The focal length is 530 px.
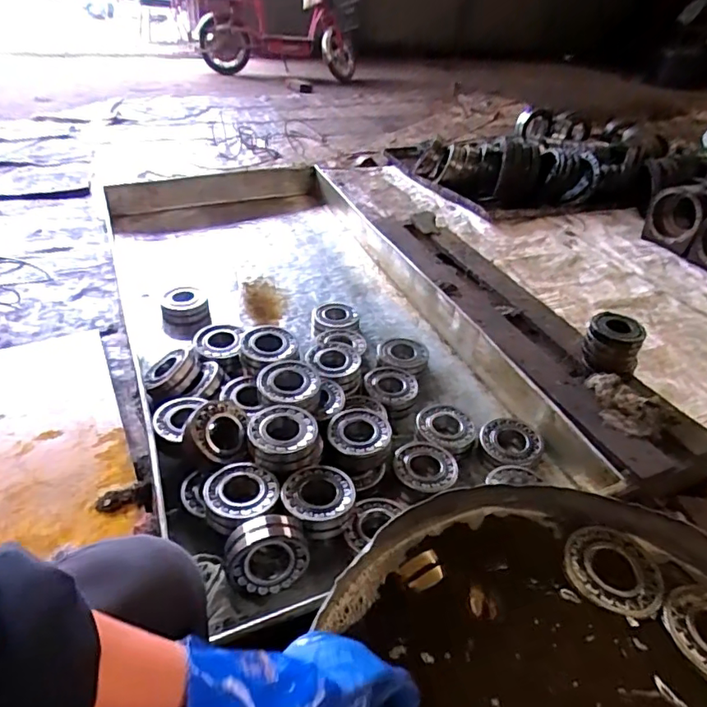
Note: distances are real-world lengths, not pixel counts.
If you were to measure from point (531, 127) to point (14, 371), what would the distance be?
1.91 metres

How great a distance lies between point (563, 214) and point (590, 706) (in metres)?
1.56

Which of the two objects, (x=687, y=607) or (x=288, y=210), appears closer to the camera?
(x=687, y=607)

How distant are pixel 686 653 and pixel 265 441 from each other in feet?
1.81

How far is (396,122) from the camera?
2.18 m

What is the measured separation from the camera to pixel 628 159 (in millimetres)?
1795

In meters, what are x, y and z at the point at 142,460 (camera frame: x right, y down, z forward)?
(-0.395, 0.201, 0.992)

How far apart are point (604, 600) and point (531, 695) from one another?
0.14 m

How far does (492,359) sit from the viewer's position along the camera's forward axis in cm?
101.1

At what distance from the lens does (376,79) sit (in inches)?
102.44

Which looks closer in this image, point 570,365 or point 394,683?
point 394,683

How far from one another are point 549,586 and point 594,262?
1243 millimetres

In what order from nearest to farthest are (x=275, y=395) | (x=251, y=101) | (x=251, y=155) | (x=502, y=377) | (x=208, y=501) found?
(x=208, y=501), (x=275, y=395), (x=502, y=377), (x=251, y=155), (x=251, y=101)

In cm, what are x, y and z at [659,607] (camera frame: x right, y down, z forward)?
(32.7, 27.1, 56.4)

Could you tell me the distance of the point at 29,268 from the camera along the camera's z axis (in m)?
1.46

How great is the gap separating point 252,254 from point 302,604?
96.3 centimetres

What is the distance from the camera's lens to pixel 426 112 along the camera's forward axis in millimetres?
2372

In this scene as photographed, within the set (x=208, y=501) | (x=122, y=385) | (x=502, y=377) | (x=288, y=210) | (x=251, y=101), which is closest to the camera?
(x=208, y=501)

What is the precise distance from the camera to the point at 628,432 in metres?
0.96

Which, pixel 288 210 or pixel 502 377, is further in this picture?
pixel 288 210

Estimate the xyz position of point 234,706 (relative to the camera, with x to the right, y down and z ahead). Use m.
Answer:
(-0.072, 0.213, 0.319)

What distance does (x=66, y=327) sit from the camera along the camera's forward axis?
1.25 meters

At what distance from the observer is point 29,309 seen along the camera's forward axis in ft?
4.34
